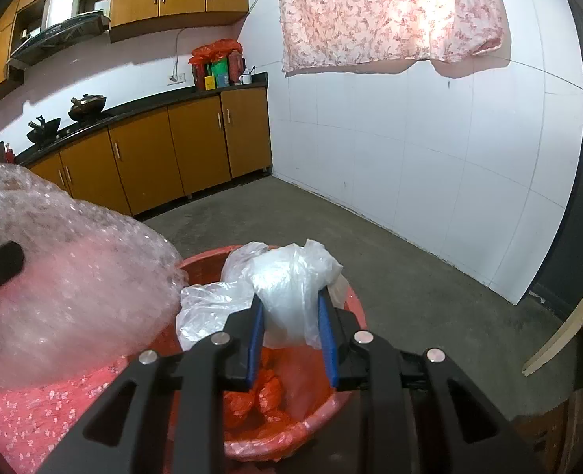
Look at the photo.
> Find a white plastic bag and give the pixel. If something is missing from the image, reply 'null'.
(x=289, y=288)
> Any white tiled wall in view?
yes
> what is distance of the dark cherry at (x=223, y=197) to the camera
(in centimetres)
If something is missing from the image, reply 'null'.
null
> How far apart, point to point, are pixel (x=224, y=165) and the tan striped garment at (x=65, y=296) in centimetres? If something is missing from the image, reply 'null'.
null
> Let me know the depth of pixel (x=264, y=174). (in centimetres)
about 202 cm
